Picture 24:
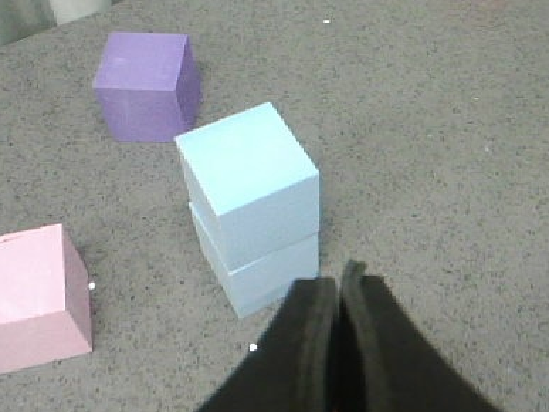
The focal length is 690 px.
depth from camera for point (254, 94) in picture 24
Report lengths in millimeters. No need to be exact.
Approximately 573 mm
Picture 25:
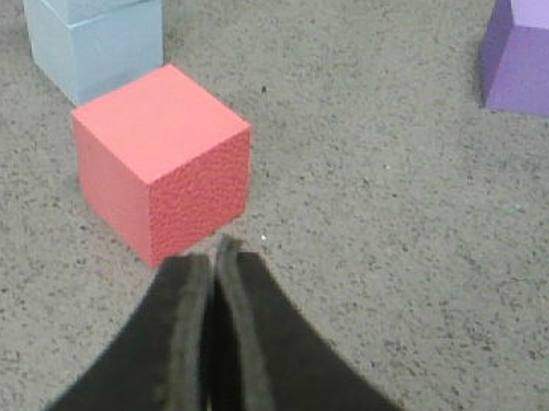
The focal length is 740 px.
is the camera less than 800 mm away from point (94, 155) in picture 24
Yes
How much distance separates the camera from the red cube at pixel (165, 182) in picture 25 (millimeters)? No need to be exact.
Approximately 317 mm
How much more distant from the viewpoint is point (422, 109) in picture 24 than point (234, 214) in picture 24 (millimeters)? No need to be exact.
Approximately 189 mm
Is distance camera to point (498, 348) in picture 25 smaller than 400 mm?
Yes
